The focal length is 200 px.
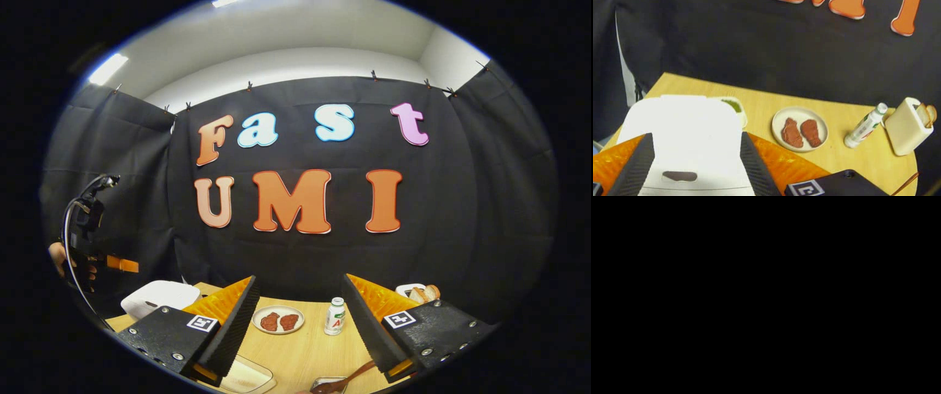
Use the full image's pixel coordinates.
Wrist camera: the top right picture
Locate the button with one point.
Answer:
(680, 176)

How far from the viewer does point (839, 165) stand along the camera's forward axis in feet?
1.89

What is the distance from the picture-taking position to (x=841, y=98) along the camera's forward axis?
0.87 meters

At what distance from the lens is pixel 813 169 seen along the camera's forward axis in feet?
0.36

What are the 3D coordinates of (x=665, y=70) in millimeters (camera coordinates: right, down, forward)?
(-520, -152, 896)

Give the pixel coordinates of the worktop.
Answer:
(857,160)

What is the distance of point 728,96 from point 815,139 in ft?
1.21

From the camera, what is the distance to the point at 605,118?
864 millimetres

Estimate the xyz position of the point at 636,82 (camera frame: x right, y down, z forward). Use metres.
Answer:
(-0.803, -0.083, 1.018)

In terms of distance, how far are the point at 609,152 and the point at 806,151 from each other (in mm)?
559

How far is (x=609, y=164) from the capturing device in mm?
81

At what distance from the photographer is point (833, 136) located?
0.68 metres

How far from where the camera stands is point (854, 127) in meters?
0.74

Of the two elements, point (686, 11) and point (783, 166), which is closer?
point (783, 166)

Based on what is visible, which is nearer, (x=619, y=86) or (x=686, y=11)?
(x=686, y=11)

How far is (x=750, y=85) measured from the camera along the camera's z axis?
0.87 metres

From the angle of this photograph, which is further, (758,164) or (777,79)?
(777,79)

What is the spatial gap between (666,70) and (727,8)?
1.707 feet

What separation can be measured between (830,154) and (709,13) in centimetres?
71.8

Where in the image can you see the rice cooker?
[686, 136]
